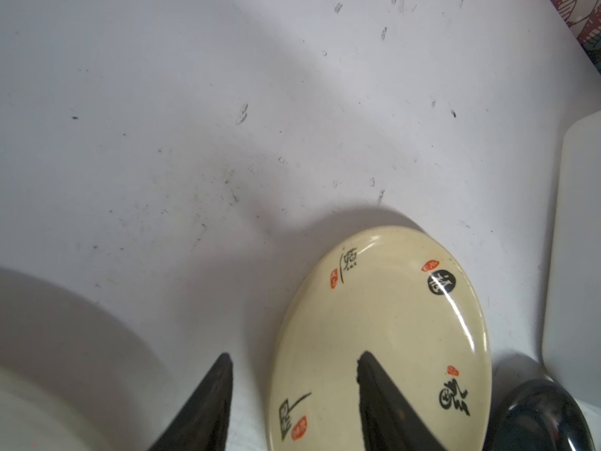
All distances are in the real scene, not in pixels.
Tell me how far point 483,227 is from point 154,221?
0.23m

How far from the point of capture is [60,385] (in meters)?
0.09

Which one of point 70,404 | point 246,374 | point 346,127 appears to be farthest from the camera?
point 346,127

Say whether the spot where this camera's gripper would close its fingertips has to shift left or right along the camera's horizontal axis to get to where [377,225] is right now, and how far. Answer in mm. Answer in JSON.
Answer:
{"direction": "right", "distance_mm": 52}

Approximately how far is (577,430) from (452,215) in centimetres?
17.9

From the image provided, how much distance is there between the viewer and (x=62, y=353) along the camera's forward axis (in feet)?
0.31

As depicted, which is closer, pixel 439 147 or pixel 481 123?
pixel 439 147

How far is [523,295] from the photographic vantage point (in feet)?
0.73

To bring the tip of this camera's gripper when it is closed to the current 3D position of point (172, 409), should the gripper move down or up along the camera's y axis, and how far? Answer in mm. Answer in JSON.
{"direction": "down", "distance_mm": 24}

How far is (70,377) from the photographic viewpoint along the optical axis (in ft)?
0.31

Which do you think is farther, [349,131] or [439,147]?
[439,147]

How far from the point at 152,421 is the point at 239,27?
183mm

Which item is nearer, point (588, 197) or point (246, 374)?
point (246, 374)

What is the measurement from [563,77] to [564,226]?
19.5 centimetres

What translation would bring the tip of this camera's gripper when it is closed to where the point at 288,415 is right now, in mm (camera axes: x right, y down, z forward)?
(-2, 36, 28)

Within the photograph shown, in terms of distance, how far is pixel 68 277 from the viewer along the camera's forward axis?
0.10 meters

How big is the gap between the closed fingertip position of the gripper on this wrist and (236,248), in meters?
0.06

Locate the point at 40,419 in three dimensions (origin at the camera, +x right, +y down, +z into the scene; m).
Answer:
(-0.093, 0.065, 0.089)

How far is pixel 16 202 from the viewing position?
9.1 cm

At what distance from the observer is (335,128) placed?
6.21 inches

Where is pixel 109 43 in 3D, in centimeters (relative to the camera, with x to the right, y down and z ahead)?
(-8.6, -7.7, 11.0)

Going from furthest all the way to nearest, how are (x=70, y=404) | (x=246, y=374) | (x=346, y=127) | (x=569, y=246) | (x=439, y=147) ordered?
(x=569, y=246) > (x=439, y=147) > (x=346, y=127) > (x=246, y=374) > (x=70, y=404)

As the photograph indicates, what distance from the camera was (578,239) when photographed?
221 millimetres

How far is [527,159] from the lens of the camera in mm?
250

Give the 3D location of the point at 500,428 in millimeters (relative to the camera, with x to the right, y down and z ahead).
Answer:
(129, 122, 169)

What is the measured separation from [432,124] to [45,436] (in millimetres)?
264

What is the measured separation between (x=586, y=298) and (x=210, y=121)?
0.29 meters
